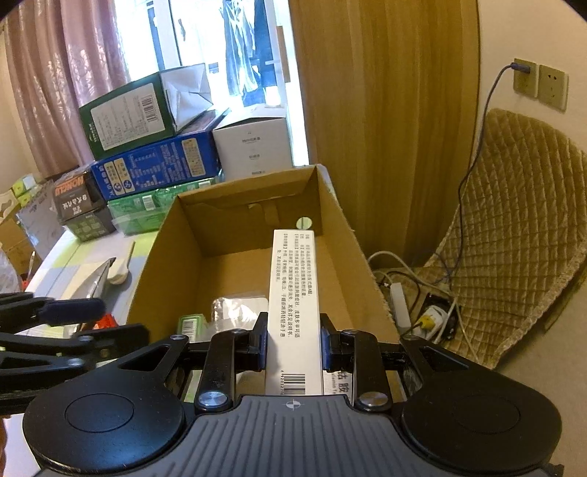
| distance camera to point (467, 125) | 60.3 cm |
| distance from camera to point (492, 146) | 48.9 cm |
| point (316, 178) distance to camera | 38.3 cm |
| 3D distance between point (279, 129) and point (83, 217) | 49.2 cm |
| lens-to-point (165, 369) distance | 6.6 cm |
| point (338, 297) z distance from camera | 36.1 cm |
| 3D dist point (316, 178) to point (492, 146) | 47.8 cm |
